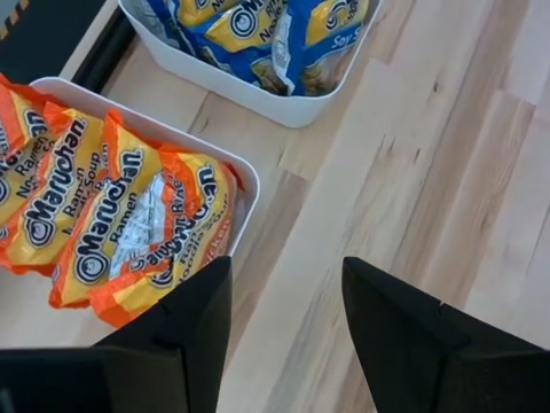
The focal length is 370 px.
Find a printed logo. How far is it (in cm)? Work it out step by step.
Pixel: (39, 225)
Endpoints: (32, 243), (77, 119)
Span in pixels = √((77 − 32)² + (243 − 119)²) = 132 px
Actual span ≈ 8.9 cm
Depth = focal length × actual span ÷ span in pixels = 370 × 8.9 ÷ 132 = 24.9 cm
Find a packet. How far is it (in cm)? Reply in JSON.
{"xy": [320, 24], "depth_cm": 24.4}
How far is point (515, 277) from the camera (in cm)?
34.8
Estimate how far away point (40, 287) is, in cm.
33.2
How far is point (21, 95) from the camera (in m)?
0.26
